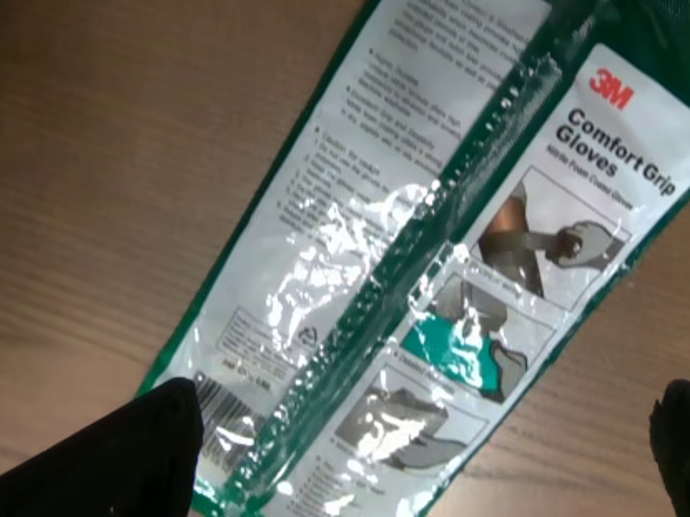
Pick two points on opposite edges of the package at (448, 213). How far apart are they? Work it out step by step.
Physical span ~ 13.1 cm
Endpoints: (313, 96), (578, 326)
Span in the image = sqrt((578 - 313)**2 + (326 - 96)**2) = 351 px
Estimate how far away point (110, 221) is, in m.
0.22
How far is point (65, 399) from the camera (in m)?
0.24
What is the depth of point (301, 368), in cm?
21.5
